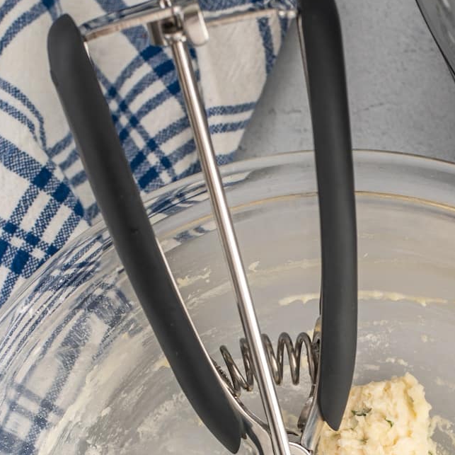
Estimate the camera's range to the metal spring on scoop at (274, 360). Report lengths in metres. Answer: Approximately 0.414 m.
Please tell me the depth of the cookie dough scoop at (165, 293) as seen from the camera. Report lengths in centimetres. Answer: Approximately 34.8 cm.
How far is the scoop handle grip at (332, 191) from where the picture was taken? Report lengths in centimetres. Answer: Approximately 34.9 cm.
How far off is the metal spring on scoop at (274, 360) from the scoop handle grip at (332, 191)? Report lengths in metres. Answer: Approximately 0.080 m.
